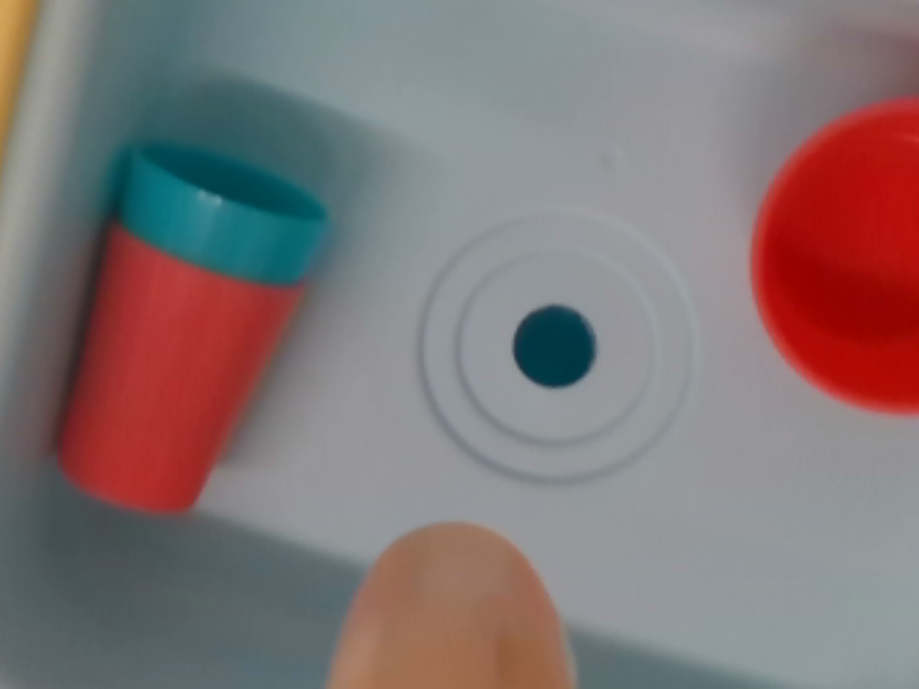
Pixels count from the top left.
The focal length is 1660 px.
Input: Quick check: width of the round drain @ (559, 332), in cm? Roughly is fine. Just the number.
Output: 6
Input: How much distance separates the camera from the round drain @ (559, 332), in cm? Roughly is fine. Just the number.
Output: 36
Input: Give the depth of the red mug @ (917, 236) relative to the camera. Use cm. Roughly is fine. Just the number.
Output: 34
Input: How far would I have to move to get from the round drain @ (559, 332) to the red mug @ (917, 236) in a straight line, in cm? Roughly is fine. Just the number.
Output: 8
